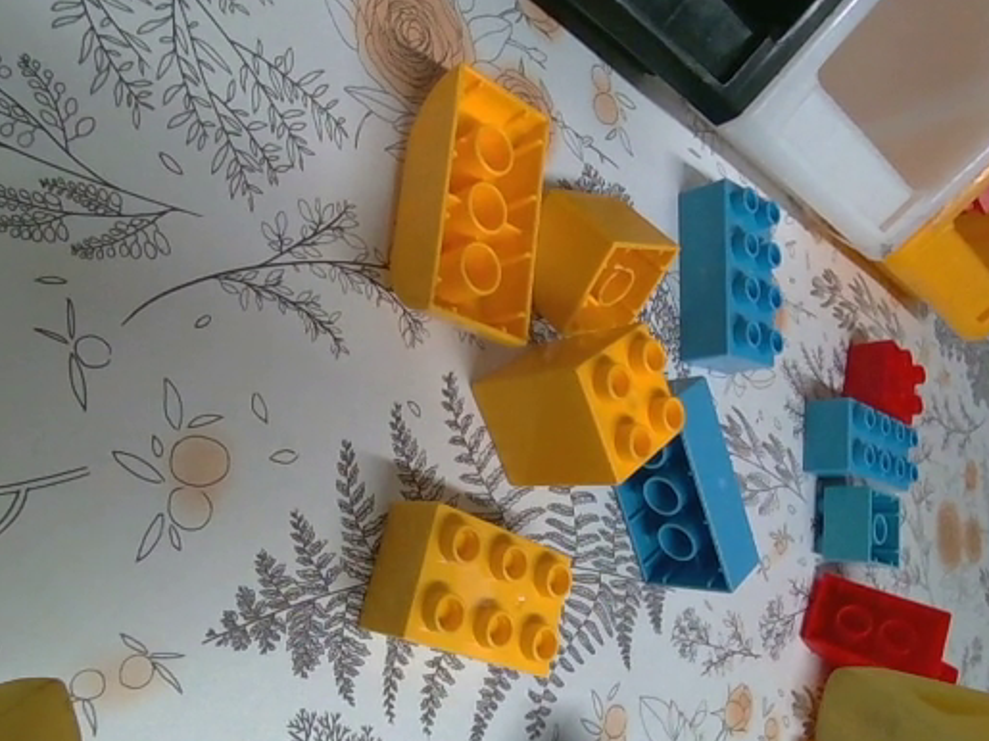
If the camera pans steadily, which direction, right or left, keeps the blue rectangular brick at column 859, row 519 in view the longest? right
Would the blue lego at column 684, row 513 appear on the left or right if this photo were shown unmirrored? right
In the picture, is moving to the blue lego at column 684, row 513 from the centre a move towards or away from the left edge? away from
